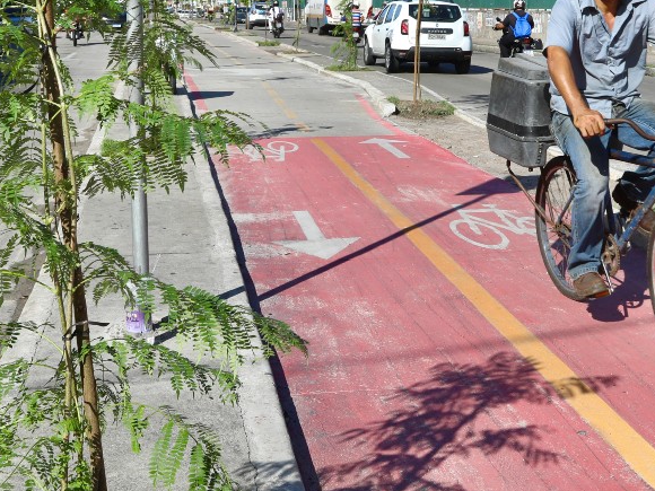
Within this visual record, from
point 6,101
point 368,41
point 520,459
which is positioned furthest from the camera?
point 368,41

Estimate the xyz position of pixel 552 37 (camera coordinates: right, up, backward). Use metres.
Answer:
(1.16, 1.07, -6.17)

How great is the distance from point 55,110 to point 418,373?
3.39 meters

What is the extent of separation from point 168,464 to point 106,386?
435 millimetres

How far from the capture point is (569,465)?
464 centimetres

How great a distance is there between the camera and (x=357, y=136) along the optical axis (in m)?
15.5

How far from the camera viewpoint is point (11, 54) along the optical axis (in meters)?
2.65

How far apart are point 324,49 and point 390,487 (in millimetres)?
39044

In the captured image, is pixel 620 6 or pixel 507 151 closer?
pixel 620 6

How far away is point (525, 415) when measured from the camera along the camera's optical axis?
518cm

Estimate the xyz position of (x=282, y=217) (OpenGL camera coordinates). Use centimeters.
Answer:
(-36, 23, -992)

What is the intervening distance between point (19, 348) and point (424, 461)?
2.19 m

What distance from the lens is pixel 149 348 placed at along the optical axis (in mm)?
2648

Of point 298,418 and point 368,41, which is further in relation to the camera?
point 368,41

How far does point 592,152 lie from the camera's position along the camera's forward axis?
6197mm

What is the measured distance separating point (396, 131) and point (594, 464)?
38.3ft

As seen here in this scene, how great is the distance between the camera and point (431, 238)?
29.0 ft

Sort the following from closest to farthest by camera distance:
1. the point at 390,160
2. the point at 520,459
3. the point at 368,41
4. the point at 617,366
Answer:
the point at 520,459, the point at 617,366, the point at 390,160, the point at 368,41

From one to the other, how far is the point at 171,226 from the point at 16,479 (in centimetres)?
490

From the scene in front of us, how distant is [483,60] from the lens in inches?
1461

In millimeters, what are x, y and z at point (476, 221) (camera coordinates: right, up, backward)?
(1172, 187, -9448)

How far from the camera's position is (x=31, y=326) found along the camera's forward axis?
9.57 feet

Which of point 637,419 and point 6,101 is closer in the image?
point 6,101
